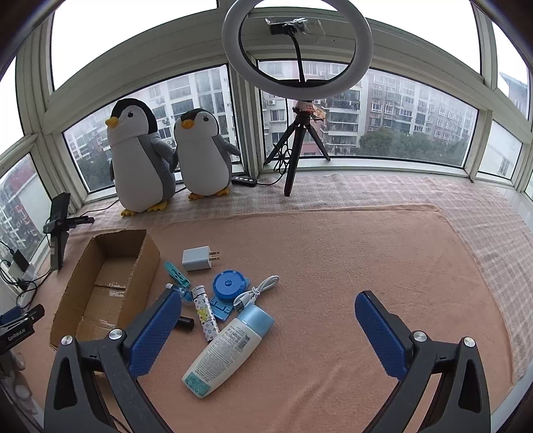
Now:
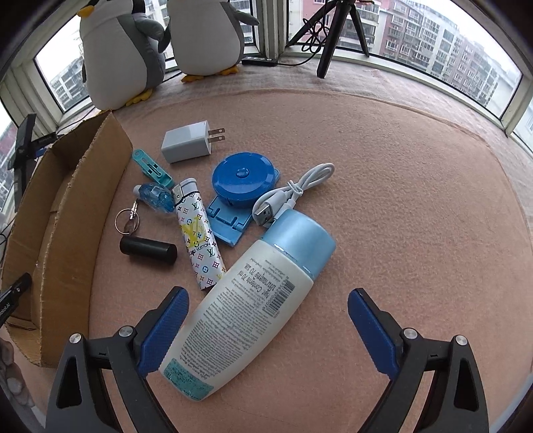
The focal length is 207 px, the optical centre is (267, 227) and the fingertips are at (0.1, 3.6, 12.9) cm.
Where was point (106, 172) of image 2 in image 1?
[147, 272]
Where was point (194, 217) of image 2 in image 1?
[204, 306]
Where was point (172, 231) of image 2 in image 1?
[191, 312]
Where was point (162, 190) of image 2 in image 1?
[186, 290]
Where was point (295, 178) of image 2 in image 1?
[257, 284]
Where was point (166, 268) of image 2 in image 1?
[188, 331]
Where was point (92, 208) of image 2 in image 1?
[141, 294]
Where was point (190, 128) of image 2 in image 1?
[198, 250]
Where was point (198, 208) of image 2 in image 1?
[206, 301]
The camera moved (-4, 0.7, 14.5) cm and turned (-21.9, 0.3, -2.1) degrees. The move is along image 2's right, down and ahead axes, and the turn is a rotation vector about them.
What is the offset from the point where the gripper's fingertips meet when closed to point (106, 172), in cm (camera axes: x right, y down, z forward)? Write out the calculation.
In image 1: (147, 272)
Lens distortion: too large to triangulate
Estimated depth: about 15.5 cm
Right of the camera: about -16.1 cm
Down from the camera: about -5.6 cm
From the fingertips = (right, down, depth) - fingertips = (-16.1, -5.6, 15.5) - (0.1, 3.6, 12.9) = (-16.2, -9.2, 2.6) cm
Between the fingers? no
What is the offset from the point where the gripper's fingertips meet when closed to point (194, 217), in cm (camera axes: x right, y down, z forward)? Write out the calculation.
In image 1: (204, 306)
Lens distortion: too large to triangulate
Estimated depth: about 13.9 cm
Right of the camera: about -5.1 cm
Down from the camera: about -0.7 cm
From the fingertips = (right, down, depth) - fingertips = (-5.1, -0.7, 13.9) - (0.1, 3.6, 12.9) = (-5.2, -4.3, 1.0) cm
Between the fingers? no
